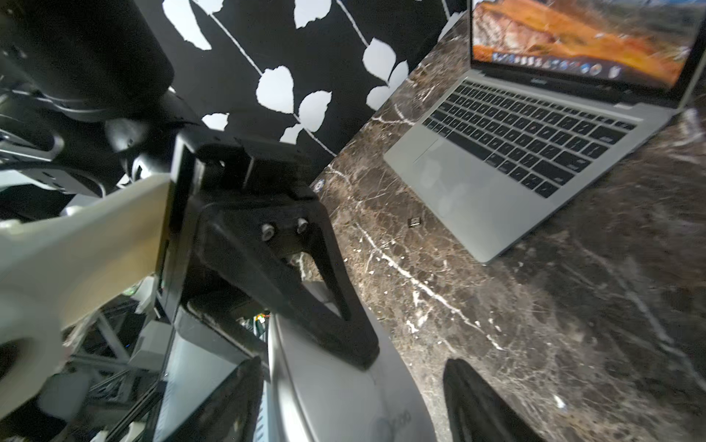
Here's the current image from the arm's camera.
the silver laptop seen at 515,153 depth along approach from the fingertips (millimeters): 263
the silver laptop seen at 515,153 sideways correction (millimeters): 211 to the right
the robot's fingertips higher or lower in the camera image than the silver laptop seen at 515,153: lower
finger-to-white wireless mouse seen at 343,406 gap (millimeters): 14
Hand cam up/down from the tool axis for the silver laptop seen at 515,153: up
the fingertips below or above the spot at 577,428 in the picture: above
